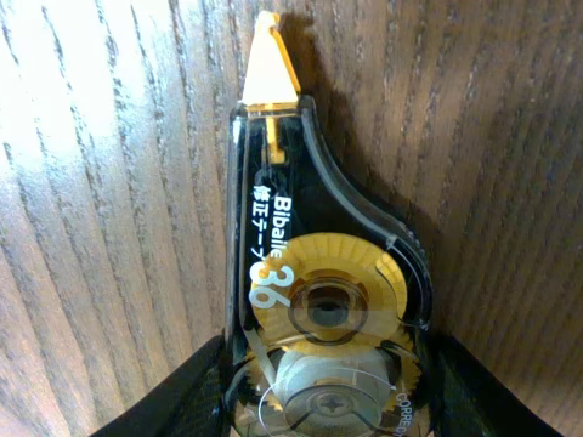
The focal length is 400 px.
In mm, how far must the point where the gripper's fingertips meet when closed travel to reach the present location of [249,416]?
25

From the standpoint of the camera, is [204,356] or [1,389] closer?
[204,356]

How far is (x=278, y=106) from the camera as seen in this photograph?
6.0 cm

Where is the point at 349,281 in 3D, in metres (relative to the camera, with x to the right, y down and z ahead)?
(0.010, 0.011, 0.069)

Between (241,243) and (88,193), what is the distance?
0.028 meters

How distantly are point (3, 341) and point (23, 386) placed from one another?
0.017 meters

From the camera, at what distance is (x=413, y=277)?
0.229ft

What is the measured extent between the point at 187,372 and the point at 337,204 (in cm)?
3.9

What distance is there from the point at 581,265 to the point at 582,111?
0.038 meters

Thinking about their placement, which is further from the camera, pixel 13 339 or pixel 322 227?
pixel 13 339

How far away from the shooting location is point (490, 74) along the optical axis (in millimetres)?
59

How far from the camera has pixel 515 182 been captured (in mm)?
69

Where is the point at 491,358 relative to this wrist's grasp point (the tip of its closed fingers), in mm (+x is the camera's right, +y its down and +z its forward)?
(46, 4, 6)

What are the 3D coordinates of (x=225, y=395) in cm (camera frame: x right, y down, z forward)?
(-1.1, 3.0, 6.7)

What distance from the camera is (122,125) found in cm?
6.5

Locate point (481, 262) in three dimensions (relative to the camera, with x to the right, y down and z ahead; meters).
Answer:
(0.041, 0.010, 0.082)

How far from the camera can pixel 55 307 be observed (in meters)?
0.088

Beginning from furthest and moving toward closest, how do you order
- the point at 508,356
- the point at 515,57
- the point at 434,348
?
the point at 508,356 > the point at 434,348 > the point at 515,57

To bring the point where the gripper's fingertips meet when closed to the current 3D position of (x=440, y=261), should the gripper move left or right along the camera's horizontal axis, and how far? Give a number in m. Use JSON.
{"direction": "right", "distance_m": 0.024}

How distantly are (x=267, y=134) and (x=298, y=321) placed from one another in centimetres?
3.3

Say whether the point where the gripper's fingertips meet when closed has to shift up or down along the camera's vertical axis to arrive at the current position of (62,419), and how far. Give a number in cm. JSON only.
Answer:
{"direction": "down", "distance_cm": 2.2}

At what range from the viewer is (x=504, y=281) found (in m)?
0.085

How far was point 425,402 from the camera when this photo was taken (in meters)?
0.063

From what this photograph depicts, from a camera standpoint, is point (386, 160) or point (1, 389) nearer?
point (386, 160)

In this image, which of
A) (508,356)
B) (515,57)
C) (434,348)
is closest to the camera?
(515,57)

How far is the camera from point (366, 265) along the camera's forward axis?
0.223ft

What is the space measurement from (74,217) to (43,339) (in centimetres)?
3.8
